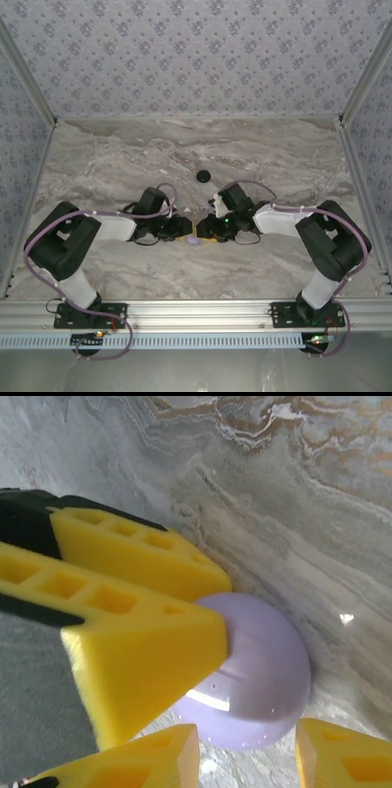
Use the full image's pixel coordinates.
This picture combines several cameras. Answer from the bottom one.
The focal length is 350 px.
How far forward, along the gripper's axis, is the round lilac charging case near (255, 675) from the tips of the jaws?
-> 1.0 centimeters
